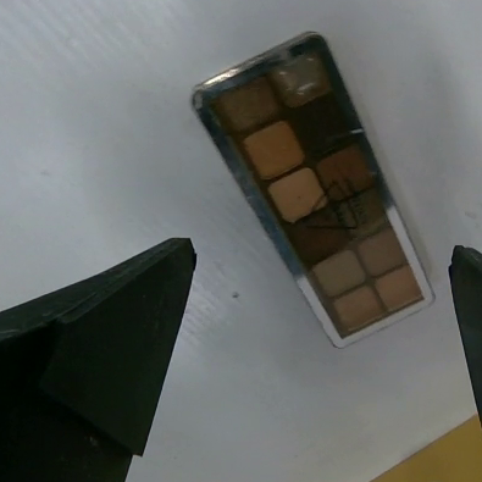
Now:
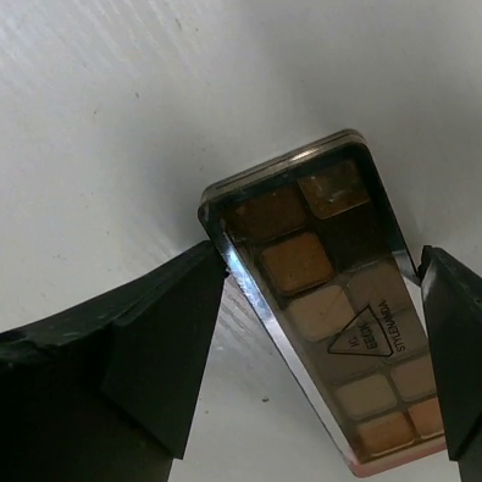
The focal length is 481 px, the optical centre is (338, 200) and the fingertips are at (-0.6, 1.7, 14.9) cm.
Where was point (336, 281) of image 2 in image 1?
[307, 164]
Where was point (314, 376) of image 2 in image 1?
[295, 256]
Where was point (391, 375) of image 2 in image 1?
[358, 250]
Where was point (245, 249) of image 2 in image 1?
[231, 137]
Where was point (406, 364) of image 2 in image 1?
[371, 239]
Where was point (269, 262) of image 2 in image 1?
[250, 149]
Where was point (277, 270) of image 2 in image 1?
[258, 156]
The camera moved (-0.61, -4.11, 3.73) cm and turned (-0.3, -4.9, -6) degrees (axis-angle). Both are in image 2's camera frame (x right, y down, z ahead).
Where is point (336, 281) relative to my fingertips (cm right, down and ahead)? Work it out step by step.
Same point in image 1: (307, 164)
Lens distortion: small
Corrected for the turn = (307, 164) rotated by (0.3, 4.9, 6) degrees = (352, 161)
Parallax in y = 161 − 281 = -120 px
Pixels from centre = 161 − 200 = -39 px
Depth = (focal length × move down − pixels from centre × move ahead) ÷ parallax = (481 × (-4.11) − (-39) × 3.73) ÷ (-120) = (-1976.91 − (-145.47)) ÷ (-120) = -1831.44 ÷ (-120) = 15.3 cm
Right of the camera = (x − centre x) × depth ÷ focal length = (336 − 338) × 15.3 ÷ 481 = -0.1 cm
Down from the camera = (y − centre y) × depth ÷ focal length = (281 − 200) × 15.3 ÷ 481 = 2.6 cm
Offset = (right, down, depth) − fingertips = (-0.1, 2.6, 15.3) − (-0.6, 1.7, 14.9) = (0.5, 0.9, 0.4) cm
Would the fingertips close on that exact spot? yes
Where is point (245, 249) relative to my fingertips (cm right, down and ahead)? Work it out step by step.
Same point in image 1: (231, 137)
Lens distortion: small
Corrected for the turn = (231, 137) rotated by (0.3, 4.9, 6) degrees = (280, 127)
Parallax in y = 127 − 249 = -122 px
Pixels from centre = 127 − 200 = -73 px
Depth = (focal length × move down − pixels from centre × move ahead) ÷ parallax = (481 × (-4.11) − (-73) × 3.73) ÷ (-122) = (-1976.91 − (-272.29)) ÷ (-122) = -1704.62 ÷ (-122) = 14.0 cm
Right of the camera = (x − centre x) × depth ÷ focal length = (245 − 338) × 14.0 ÷ 481 = -2.7 cm
Down from the camera = (y − centre y) × depth ÷ focal length = (249 − 200) × 14.0 ÷ 481 = 1.4 cm
Offset = (right, down, depth) − fingertips = (-2.7, 1.4, 14.0) − (-0.6, 1.7, 14.9) = (-2.1, -0.3, -0.9) cm
Would the fingertips close on that exact spot? maybe
